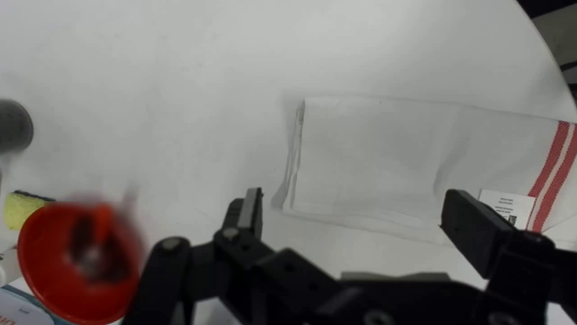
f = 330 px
1. Distance of the surface at 336,101 from the lens in meters? A rough figure will do. Just the number.
0.36
2. the surface at 38,75 or the surface at 237,255 nearer to camera
surface at 237,255
3. Please verify whether the lens is less than 0.8 meters from the surface at 110,47.
yep
